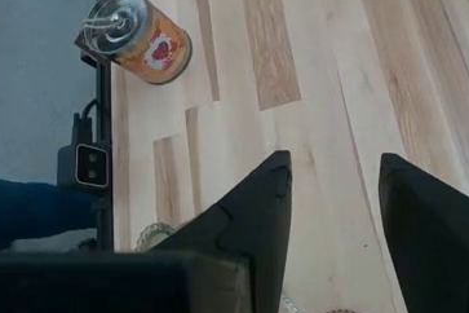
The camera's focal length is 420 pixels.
- longest side of the orange tin at <133, 35>: 0.112 meters.
- the orange tin at <133, 35> grip opening: 0.072 meters.
